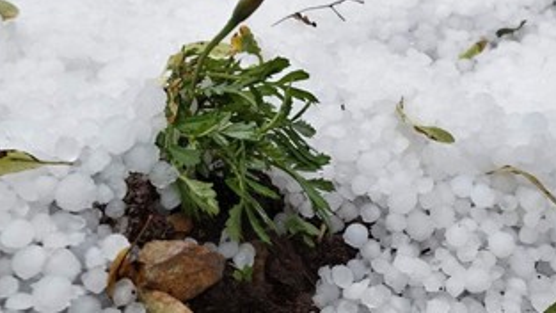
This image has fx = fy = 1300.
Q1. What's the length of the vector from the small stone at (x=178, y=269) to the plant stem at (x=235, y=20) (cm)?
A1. Around 12.4 cm

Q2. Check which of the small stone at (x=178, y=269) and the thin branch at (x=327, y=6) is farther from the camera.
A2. The thin branch

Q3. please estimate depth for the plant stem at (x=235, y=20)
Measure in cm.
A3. Around 60.9 cm

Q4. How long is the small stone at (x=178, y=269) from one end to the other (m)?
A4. Around 0.040 m

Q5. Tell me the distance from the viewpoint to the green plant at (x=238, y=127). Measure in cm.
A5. Around 63.0 cm

